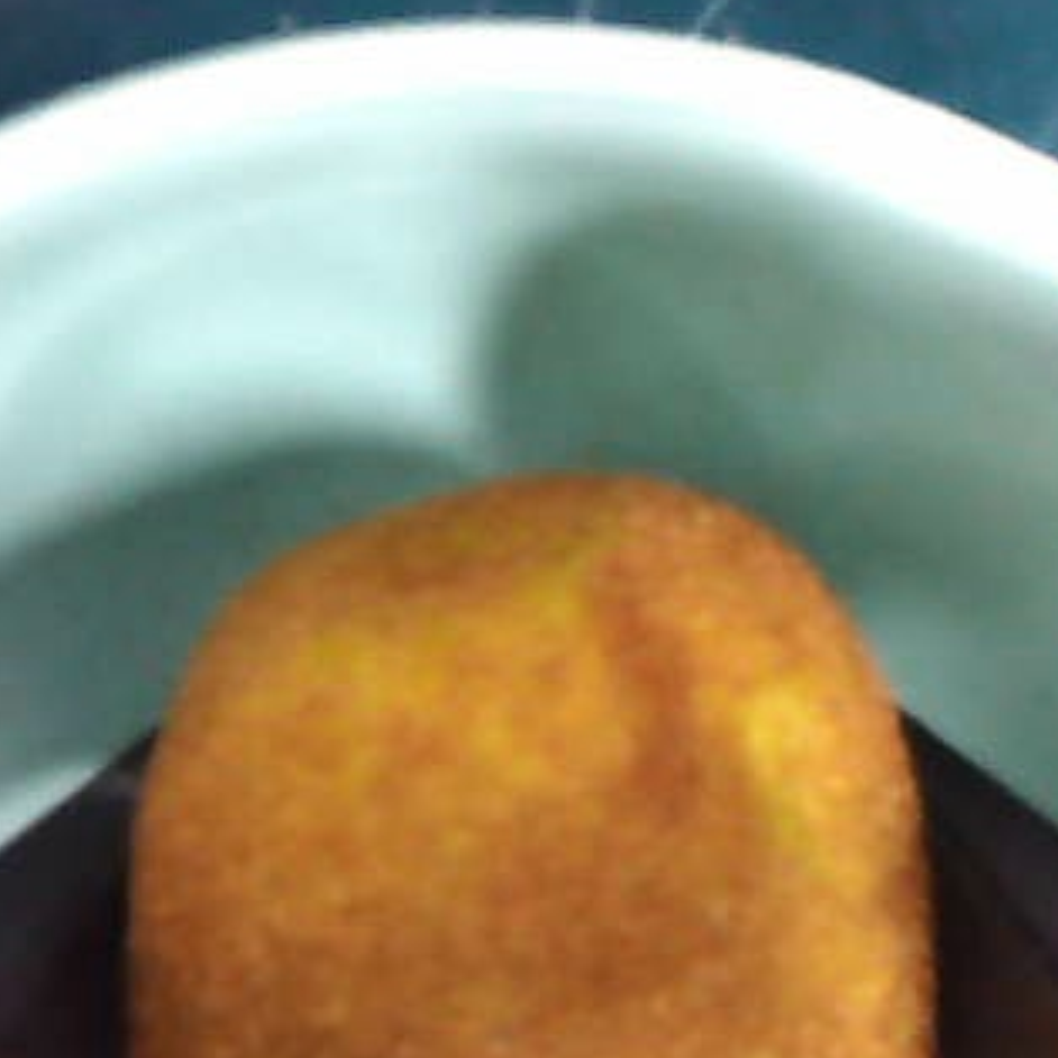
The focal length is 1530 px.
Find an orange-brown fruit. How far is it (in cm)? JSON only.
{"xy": [530, 877], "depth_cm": 8.7}
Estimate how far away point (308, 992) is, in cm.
8.5
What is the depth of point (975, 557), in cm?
11.9
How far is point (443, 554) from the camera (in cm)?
9.6
